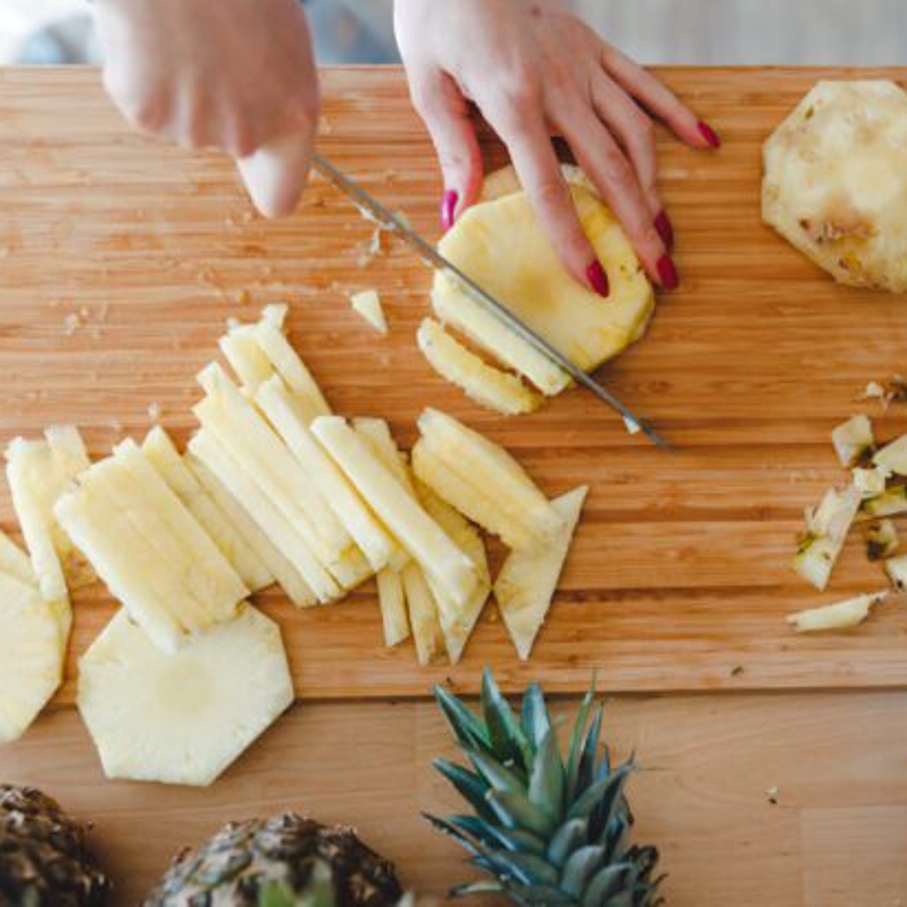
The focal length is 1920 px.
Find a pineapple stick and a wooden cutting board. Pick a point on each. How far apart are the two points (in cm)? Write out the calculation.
Pineapple stick: at (271, 467), depth ≈ 85.3 cm
Wooden cutting board: at (712, 368), depth ≈ 88.2 cm
Gap across the image ≈ 20.3 cm
Depth gap = 88.2 - 85.3 = 2.9 cm
Distance = √(gap across the image² + depth gap²) = √(20.3² + 2.9²) = 20.5 cm
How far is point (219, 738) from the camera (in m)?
0.842
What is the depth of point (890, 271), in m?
0.865
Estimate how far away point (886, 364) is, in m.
0.882
